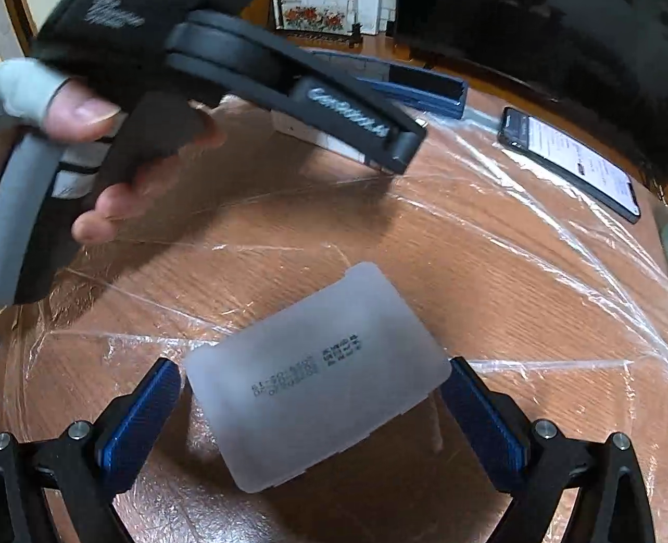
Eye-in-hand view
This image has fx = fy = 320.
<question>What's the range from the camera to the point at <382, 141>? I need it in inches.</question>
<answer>3.7 in</answer>
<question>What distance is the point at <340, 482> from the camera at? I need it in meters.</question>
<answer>0.100 m</answer>
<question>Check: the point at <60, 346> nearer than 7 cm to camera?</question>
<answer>No</answer>
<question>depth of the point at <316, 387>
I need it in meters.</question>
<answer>0.097 m</answer>
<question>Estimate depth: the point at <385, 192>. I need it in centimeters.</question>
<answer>17.6 cm</answer>
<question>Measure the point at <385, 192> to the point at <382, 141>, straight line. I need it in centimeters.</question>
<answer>8.2 cm</answer>
